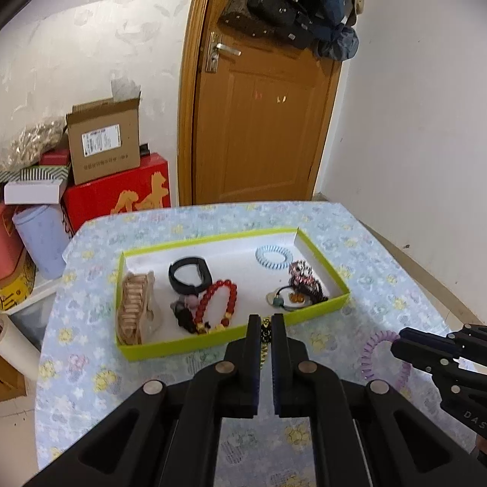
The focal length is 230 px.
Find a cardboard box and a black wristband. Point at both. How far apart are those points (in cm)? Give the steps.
Cardboard box: pixel (102, 128), depth ≈ 50.1 cm
Black wristband: pixel (180, 287), depth ≈ 27.4 cm
Offset across the image ≈ 58.9 cm
Depth offset = 50.1 - 27.4 = 22.7 cm
Total distance = √(offset across the image² + depth offset²) = √(58.9² + 22.7²) = 63.1 cm
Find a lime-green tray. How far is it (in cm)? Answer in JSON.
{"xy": [134, 353], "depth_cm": 19.3}
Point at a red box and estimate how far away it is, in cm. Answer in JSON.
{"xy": [140, 188], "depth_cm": 71.0}
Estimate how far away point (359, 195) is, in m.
1.350
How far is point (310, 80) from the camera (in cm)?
95.2
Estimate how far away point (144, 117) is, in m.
0.685
